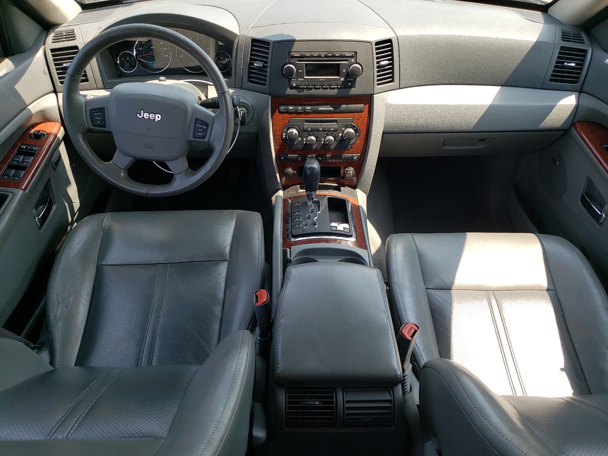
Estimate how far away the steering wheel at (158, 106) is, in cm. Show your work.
Edge pixels: (148, 23), (148, 196)
True size ≈ 39.4 cm
Size in pixels = 196 − 23 = 173 px
Focal length ≈ 460 px
Distance = focal length × true size ÷ size in pixels = 460 × 39.4 ÷ 173 = 104.8 cm
